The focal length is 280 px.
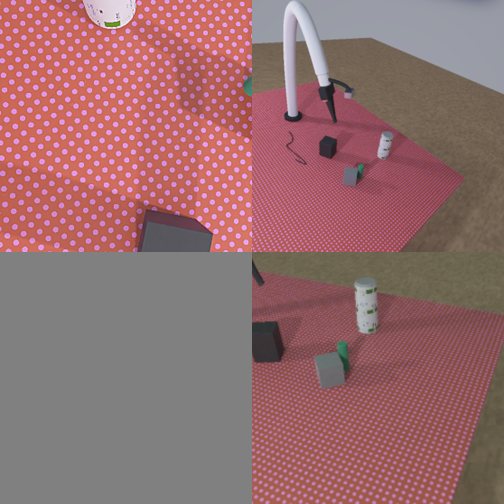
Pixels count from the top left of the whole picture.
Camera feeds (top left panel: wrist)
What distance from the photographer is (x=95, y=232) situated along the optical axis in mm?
288

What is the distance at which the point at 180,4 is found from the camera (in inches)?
12.77

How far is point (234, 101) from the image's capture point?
302 mm

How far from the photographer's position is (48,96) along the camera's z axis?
315mm

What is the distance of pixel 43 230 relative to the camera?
292mm

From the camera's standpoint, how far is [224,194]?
0.285 m

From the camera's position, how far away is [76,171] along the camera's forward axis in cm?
30.0

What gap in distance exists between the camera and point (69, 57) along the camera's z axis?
32.1 cm

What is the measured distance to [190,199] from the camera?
0.941ft
